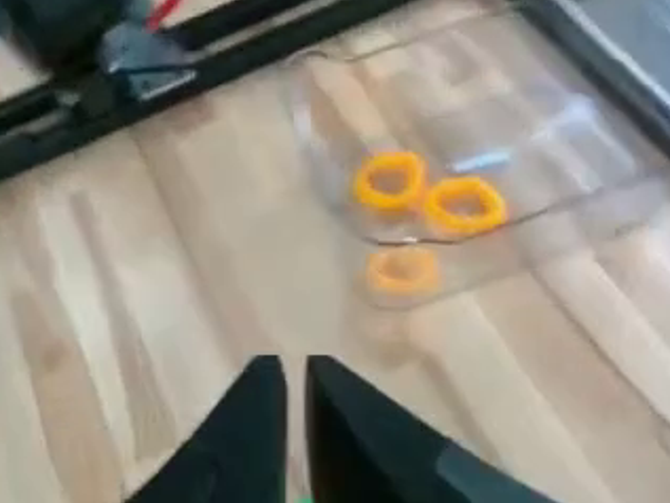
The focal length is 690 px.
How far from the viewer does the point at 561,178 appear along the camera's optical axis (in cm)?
54.0

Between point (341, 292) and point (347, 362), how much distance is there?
0.053m

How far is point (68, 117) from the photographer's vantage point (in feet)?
1.878

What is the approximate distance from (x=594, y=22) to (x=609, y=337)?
274 mm

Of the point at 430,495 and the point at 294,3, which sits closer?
the point at 430,495

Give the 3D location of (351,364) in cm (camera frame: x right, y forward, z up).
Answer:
(1.0, 46.8, -7.6)

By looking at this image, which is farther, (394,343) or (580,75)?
(580,75)

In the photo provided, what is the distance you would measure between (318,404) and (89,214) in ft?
1.616

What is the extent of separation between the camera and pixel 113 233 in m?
0.530

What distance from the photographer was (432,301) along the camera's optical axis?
49.1 cm

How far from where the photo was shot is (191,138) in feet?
1.895

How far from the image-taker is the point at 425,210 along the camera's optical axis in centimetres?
52.7

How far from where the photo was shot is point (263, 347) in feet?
1.563

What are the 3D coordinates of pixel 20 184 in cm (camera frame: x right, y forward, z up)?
(-26.9, 56.0, 5.7)

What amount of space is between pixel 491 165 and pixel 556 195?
52 millimetres

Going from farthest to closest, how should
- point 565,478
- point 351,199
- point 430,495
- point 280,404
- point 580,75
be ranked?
point 580,75, point 351,199, point 565,478, point 280,404, point 430,495

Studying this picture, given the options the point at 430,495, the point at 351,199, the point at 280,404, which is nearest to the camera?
the point at 430,495

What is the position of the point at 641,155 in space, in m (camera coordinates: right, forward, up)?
(0.224, 0.548, 0.071)

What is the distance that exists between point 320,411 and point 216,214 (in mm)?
457

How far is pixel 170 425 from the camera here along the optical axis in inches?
17.64

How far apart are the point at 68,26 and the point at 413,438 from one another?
492 millimetres

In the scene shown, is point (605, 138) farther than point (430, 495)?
Yes

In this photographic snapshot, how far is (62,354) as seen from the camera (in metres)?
0.477
